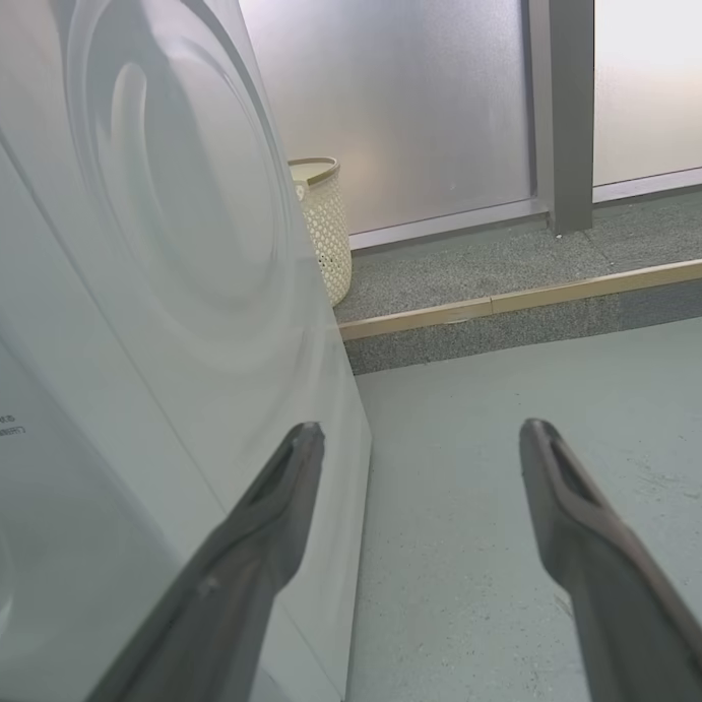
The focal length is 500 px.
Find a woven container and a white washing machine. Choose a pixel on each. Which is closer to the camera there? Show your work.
Woven container: pixel (322, 216), depth ≈ 87.7 cm
White washing machine: pixel (60, 354), depth ≈ 21.7 cm
Depths: 21.7 < 87.7
Answer: white washing machine
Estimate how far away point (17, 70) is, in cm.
20.7
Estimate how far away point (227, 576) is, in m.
0.071
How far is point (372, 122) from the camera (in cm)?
104.3
